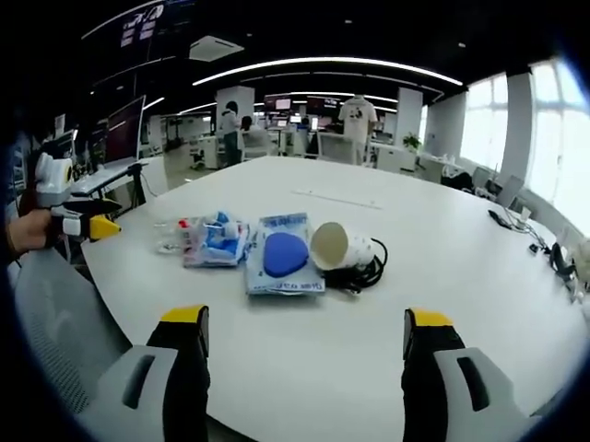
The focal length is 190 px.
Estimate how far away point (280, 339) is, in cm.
19.5
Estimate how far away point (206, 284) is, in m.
0.26
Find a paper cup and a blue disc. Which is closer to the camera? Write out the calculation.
Paper cup: pixel (336, 248), depth ≈ 25.6 cm
Blue disc: pixel (286, 249), depth ≈ 32.7 cm
Depths: 25.6 < 32.7
Closer: paper cup
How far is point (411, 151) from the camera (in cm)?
284.3
